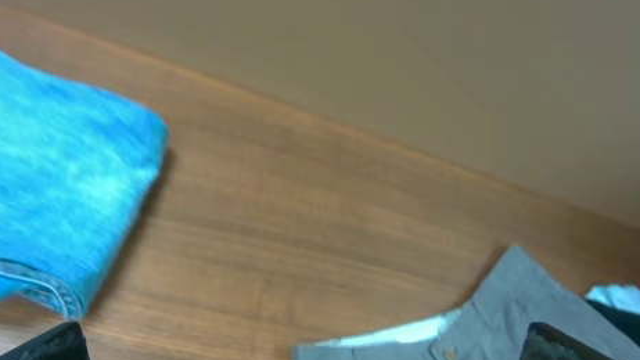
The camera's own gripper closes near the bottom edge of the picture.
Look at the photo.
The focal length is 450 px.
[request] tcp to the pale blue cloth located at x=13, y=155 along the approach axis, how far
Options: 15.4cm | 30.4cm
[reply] 30.4cm
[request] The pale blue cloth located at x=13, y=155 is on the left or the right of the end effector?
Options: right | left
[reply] left
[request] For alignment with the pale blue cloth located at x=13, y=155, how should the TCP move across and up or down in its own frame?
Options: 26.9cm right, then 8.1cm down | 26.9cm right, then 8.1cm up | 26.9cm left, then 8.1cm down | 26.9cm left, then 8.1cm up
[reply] 26.9cm left, then 8.1cm down
